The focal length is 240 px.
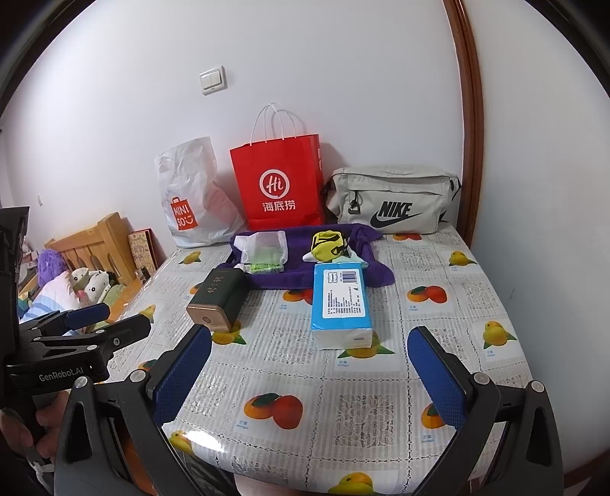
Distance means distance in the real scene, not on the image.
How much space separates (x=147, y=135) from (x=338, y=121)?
0.72 metres

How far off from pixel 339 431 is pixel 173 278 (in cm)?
55.6

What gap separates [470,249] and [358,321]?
64.8 cm

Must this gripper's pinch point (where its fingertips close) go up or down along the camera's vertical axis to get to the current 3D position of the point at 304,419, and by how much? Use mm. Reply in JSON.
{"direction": "down", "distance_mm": 177}

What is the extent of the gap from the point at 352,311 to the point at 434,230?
0.43 m

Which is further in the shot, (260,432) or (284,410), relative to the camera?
(284,410)

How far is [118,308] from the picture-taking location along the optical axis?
2.381 feet

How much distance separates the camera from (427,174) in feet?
1.80

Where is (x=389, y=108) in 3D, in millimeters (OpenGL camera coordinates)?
(236, 449, -568)

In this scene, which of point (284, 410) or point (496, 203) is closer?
point (284, 410)

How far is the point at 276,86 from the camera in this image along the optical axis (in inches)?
22.14

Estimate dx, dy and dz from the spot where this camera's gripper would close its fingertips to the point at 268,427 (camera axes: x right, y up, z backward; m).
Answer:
(-0.057, -0.189, -0.124)

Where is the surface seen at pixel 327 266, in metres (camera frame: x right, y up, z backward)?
(0.032, -0.014, -0.438)

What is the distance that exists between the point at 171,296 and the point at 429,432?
59.5 centimetres

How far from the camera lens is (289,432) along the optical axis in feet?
0.81

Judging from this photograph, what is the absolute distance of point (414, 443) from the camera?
8.15 inches

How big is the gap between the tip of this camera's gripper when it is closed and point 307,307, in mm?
318

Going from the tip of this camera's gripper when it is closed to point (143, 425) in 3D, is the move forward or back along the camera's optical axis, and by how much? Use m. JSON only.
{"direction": "back", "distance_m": 0.087}

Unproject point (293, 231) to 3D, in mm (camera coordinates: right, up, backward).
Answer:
(-45, 76, -644)

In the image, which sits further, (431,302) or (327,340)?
(431,302)

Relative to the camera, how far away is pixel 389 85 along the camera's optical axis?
20.68 inches

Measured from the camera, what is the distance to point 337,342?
34.1cm

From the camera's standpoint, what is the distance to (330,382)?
0.30 m

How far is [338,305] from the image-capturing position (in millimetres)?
356

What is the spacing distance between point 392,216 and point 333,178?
0.19 metres

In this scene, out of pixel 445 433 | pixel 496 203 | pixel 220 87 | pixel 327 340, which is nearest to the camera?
pixel 445 433

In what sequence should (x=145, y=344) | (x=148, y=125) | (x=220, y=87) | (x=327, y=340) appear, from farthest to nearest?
1. (x=148, y=125)
2. (x=220, y=87)
3. (x=145, y=344)
4. (x=327, y=340)
